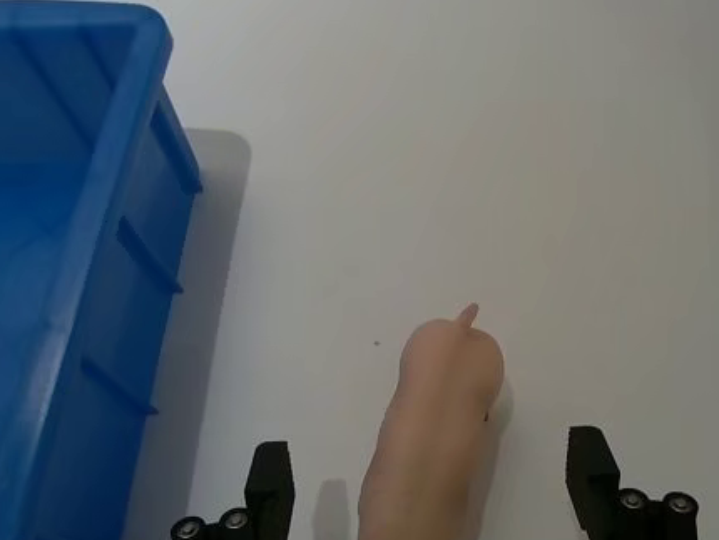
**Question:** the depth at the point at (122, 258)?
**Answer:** Approx. 8.1 in

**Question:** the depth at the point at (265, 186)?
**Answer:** Approx. 10.8 in

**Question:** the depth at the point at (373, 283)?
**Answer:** Approx. 9.7 in

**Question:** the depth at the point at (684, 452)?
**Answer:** Approx. 8.1 in

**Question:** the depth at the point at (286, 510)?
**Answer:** Approx. 6.3 in

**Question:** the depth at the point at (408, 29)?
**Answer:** Approx. 12.3 in

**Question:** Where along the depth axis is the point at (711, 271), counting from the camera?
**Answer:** Approx. 9.3 in

